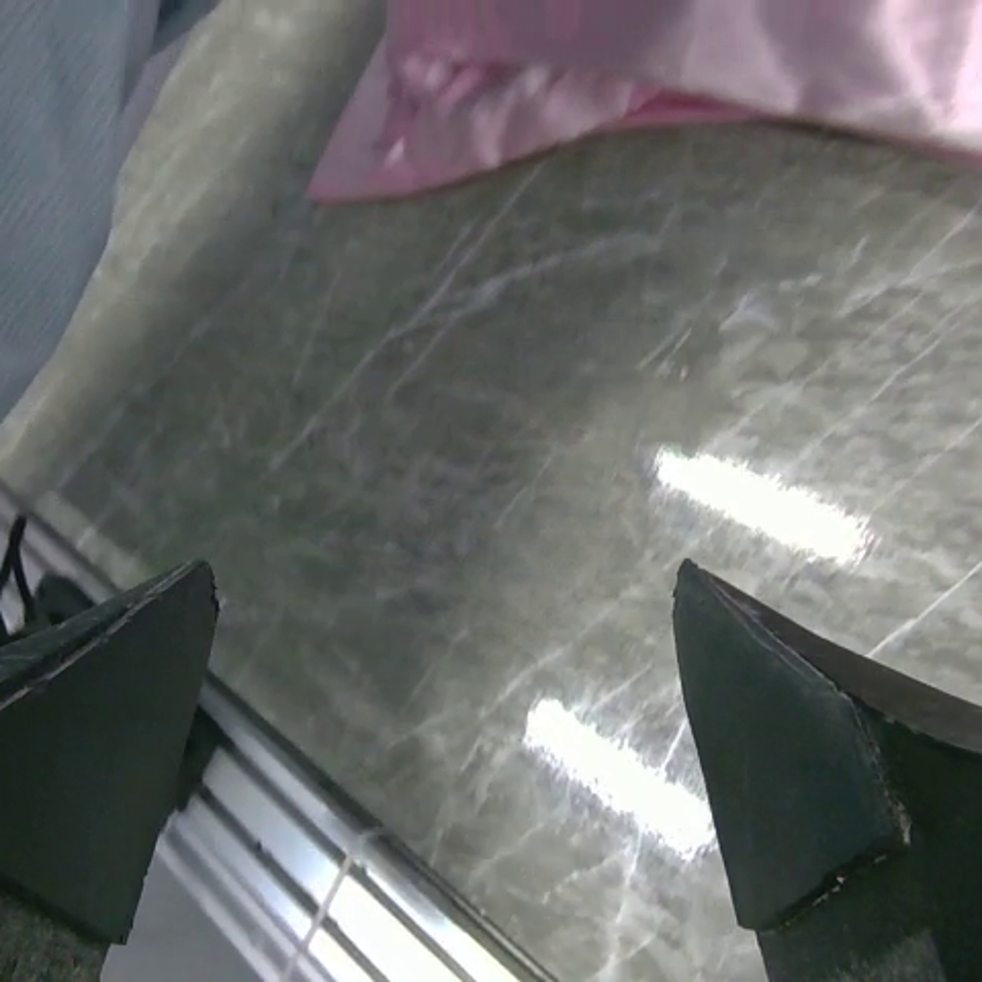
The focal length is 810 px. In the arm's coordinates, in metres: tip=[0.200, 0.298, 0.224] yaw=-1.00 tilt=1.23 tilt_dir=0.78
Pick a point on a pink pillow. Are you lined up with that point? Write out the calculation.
Pink pillow: at (719, 62)
Where the gripper would land if it went straight down: (728, 668)
Offset right in the picture ≈ 0.033 m
Offset up in the picture ≈ 0.240 m
Picture right, in the arm's axes = (cos(yaw), sin(yaw)) = (cos(-1.00), sin(-1.00)) = (0.540, -0.841)
Picture up, in the arm's axes = (-sin(yaw), cos(yaw)) = (0.841, 0.540)
Move = offset right × picture right + offset up × picture up = 0.033 × (0.540, -0.841) + 0.240 × (0.841, 0.540) = (0.220, 0.102) m
New position = tip + move = (0.200, 0.298) + (0.220, 0.102) = (0.420, 0.400) m
Length of the move = √(0.220² + 0.102²) = 0.242 m
Lined up (within 0.02 m)? 0.242 ≥ 0.02, so no
